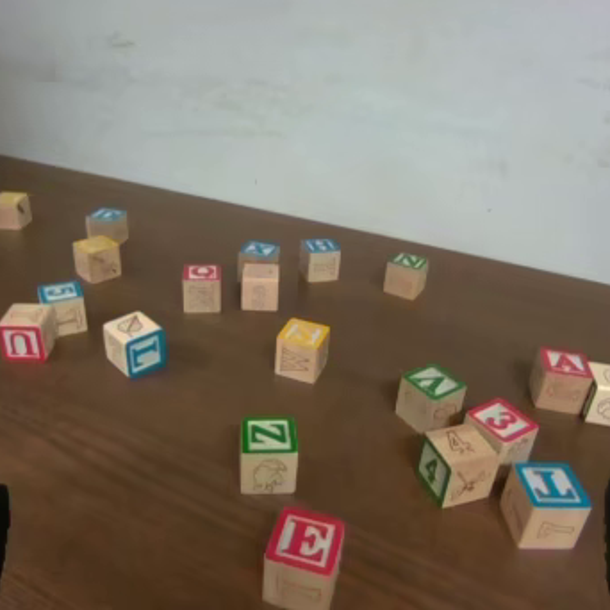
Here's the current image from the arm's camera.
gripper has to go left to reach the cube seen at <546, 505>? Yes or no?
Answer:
no
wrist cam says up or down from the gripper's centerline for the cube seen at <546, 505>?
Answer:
down
